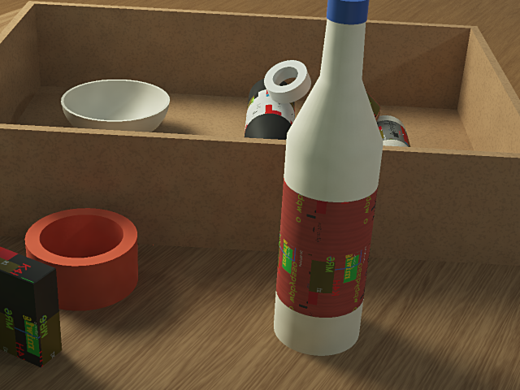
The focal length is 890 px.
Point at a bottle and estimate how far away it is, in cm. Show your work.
Location: (329, 197)
Endpoints: (284, 171), (378, 181)
Apparent size = sqrt((378 - 284)^2 + (181 - 171)^2) = 95 px
Actual size ≈ 7.4 cm
Distance from the camera = focal length * actual size / apparent size = 890 * 7.4 / 95 = 69.3 cm
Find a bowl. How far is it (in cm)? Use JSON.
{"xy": [115, 106], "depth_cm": 115.5}
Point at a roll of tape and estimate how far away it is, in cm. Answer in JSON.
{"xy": [87, 240], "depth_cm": 86.8}
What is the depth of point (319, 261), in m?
0.716
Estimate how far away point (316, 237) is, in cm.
70.6
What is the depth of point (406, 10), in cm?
409.0
